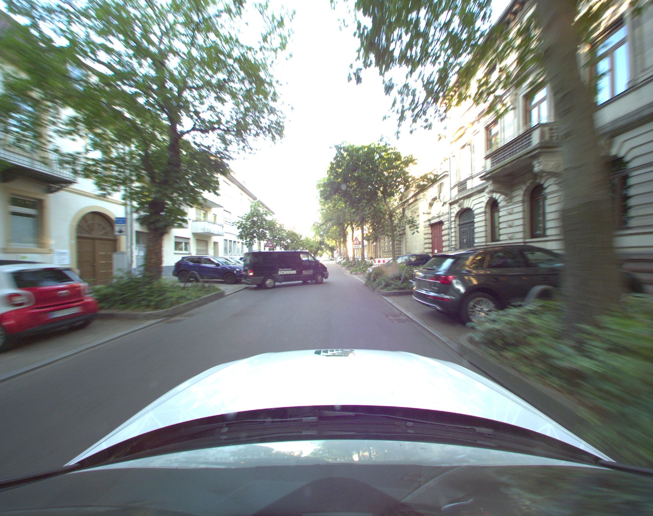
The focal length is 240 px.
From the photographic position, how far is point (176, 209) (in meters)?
8.01

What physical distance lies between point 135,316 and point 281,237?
76.8 ft

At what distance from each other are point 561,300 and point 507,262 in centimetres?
265

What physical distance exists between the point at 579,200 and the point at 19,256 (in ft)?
50.4

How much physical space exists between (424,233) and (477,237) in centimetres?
701

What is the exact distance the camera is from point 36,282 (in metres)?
4.60

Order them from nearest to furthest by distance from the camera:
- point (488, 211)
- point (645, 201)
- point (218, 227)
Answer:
point (645, 201) → point (488, 211) → point (218, 227)

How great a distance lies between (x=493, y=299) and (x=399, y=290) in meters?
4.54

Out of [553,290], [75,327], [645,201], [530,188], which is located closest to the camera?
[553,290]

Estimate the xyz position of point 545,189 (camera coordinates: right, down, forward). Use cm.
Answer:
(833, -255, 948)

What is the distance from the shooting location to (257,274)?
1239 cm

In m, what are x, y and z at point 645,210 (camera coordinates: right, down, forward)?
(8.46, -1.24, 6.58)

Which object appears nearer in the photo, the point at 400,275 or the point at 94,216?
the point at 400,275

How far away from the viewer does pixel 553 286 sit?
3.21 m

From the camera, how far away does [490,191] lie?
11481mm

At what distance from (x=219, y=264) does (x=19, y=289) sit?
984 centimetres

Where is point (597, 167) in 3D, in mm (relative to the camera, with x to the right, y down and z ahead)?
(3035, -1005, 2786)

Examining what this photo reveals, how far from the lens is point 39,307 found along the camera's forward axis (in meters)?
4.56

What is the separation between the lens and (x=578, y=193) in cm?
284

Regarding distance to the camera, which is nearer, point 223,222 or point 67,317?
point 67,317

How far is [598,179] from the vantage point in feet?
9.33

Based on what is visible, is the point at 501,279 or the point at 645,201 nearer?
the point at 501,279

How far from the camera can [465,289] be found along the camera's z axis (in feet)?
16.1
